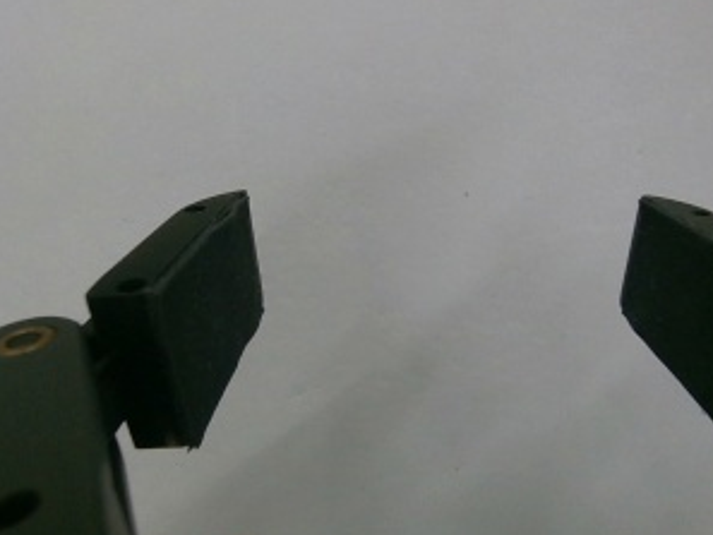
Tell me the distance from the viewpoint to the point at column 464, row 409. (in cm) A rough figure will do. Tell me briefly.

Depth: 14 cm.

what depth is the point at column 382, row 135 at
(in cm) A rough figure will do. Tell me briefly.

Close to 19 cm.

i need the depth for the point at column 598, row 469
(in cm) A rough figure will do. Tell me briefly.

It's 13 cm away.

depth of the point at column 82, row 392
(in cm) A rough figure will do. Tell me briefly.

It's 7 cm away.

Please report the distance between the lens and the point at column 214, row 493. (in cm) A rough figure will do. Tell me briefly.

It's about 14 cm away.

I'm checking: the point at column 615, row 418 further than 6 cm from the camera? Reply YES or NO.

YES

